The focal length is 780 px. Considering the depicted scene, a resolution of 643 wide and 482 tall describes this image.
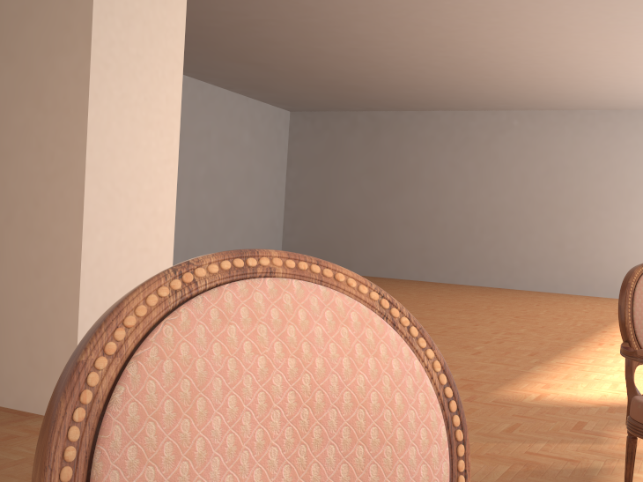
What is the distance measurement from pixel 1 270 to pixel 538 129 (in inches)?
589

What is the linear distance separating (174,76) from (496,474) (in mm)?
2567

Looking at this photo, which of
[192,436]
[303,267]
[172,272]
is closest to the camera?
[192,436]

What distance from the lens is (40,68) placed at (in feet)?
12.5

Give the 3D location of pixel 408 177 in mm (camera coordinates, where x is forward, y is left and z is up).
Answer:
(18606, -2070, 1507)

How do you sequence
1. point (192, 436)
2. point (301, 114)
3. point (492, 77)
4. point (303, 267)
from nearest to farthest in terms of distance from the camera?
point (192, 436) → point (303, 267) → point (492, 77) → point (301, 114)

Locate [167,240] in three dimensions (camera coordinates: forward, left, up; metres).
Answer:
(4.21, 0.81, 0.00)

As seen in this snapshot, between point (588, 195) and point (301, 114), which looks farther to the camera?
point (301, 114)

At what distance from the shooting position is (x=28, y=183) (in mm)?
3833

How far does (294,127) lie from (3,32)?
53.5 feet

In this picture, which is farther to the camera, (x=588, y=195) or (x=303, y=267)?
(x=588, y=195)

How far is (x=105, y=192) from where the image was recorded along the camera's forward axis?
3785 millimetres

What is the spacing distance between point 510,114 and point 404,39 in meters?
6.20

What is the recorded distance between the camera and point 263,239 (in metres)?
19.4

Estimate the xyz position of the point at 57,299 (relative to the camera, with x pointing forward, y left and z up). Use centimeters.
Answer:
(374, 123, -27)

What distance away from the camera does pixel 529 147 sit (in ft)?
56.7

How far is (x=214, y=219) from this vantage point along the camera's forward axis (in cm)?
1757

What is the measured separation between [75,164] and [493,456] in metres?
2.33

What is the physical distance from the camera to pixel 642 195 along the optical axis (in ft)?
52.9

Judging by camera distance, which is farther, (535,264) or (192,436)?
(535,264)

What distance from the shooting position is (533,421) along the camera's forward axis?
165 inches

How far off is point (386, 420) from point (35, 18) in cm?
365

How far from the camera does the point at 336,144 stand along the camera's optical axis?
19.5 meters
